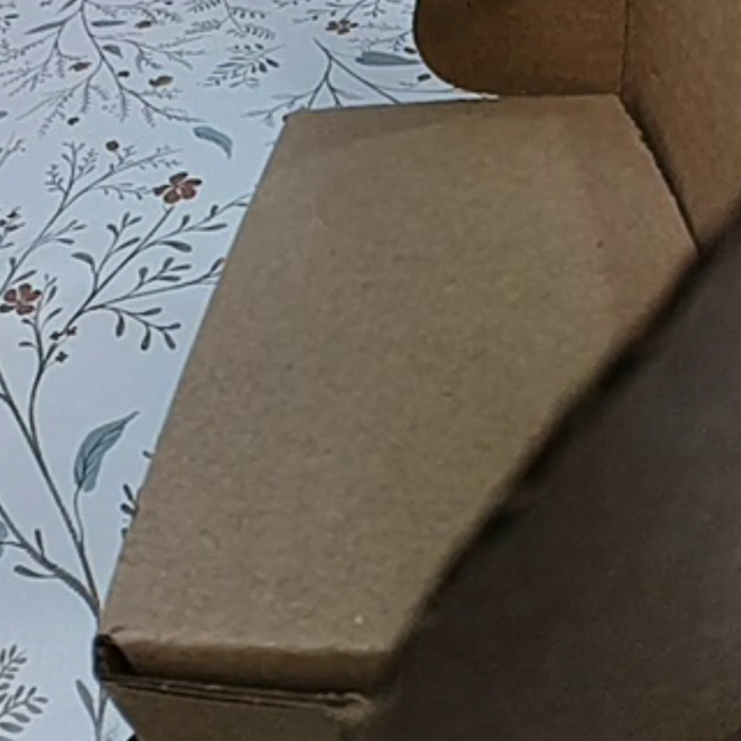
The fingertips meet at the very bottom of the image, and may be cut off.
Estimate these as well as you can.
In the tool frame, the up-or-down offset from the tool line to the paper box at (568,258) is 5.3 cm up.
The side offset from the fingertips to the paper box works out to 1.2 cm to the right.
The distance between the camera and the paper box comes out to 9.0 cm.
